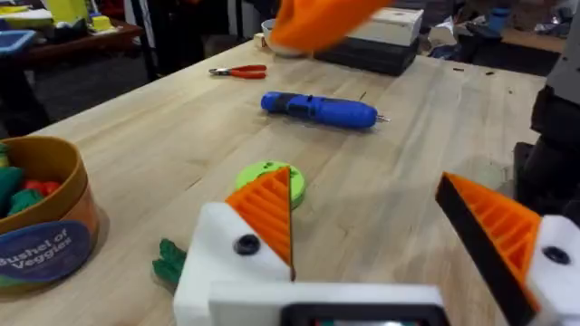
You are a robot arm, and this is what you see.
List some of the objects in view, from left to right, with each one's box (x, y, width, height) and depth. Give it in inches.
green toy vegetable: [8, 189, 36, 27]; 11.6 in
red toy vegetable: [23, 179, 21, 16]; 13.1 in
red toy vegetable: [43, 181, 18, 15]; 13.9 in
green toy vegetable: [152, 239, 35, 46]; 12.6 in
red handled pliers: [209, 65, 57, 14]; 30.0 in
light green round disc: [236, 160, 69, 49]; 17.1 in
blue electric screwdriver: [261, 91, 129, 38]; 21.7 in

